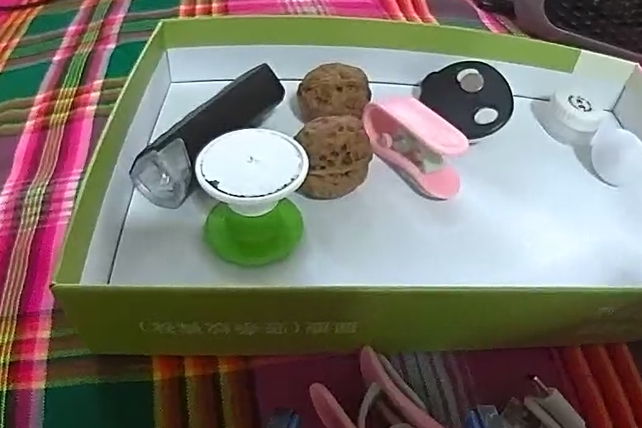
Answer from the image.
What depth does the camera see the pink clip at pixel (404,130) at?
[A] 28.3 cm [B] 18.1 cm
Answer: B
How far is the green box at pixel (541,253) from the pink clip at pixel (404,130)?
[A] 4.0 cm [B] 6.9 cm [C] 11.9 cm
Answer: B
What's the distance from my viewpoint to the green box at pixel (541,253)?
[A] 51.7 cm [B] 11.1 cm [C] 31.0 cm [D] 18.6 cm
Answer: D
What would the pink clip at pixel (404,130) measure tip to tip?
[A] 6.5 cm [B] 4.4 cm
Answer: B
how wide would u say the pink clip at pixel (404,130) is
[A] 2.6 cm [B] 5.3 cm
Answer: A
